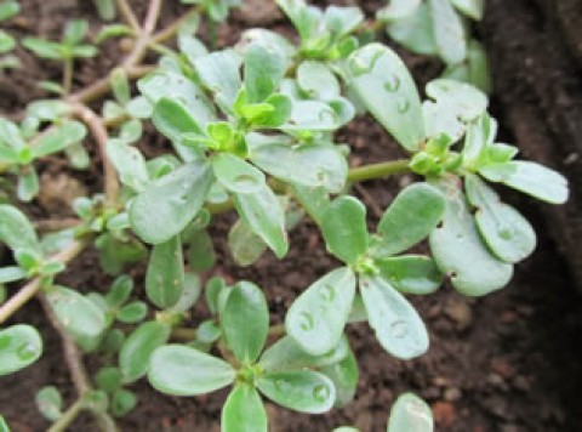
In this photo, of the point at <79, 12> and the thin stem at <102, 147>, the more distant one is the point at <79, 12>.
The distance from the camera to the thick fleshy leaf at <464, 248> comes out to twenty-four centimetres.
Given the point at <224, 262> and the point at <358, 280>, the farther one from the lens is the point at <224, 262>.
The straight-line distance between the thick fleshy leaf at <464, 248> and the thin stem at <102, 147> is nine centimetres.
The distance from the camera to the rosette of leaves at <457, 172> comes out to twenty-five centimetres.
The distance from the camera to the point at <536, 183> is twenty-four centimetres.
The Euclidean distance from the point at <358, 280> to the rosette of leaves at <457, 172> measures three centimetres.
